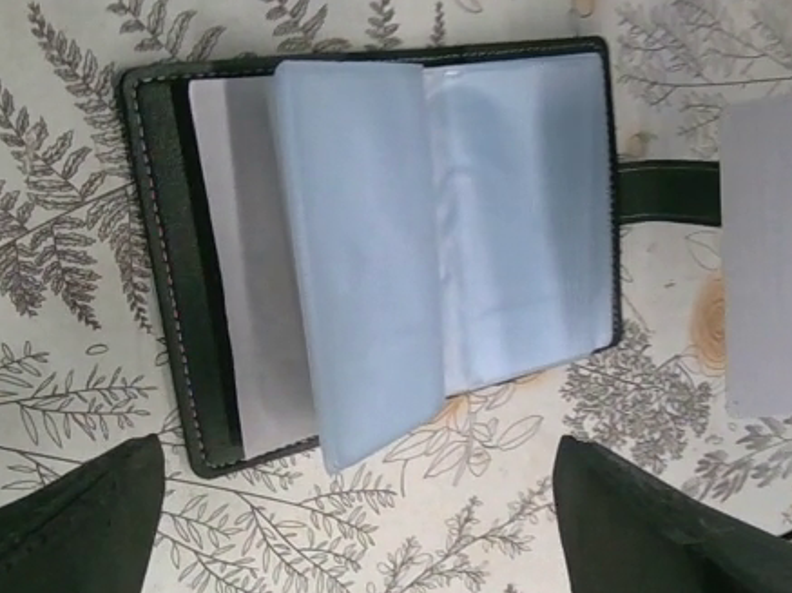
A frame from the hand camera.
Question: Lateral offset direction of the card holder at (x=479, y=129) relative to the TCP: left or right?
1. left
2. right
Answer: 2

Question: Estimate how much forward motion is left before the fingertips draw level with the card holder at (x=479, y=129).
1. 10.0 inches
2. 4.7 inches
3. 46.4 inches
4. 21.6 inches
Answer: 2

